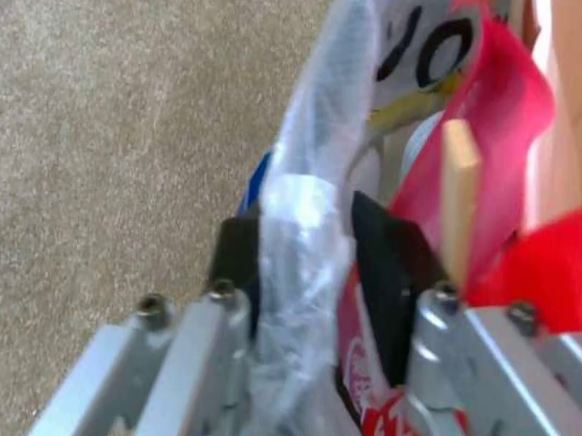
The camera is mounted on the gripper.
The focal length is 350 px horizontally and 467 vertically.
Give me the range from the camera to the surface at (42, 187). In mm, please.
The surface at (42, 187) sits about 308 mm away.

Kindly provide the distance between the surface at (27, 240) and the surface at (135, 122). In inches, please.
It comes to 4.7 in.

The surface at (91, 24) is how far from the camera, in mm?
351 mm from the camera.

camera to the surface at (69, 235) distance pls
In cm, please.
Close to 30.4 cm.

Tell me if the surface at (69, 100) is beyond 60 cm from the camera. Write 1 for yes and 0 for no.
0

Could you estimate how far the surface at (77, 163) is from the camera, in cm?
Maybe 31.9 cm.

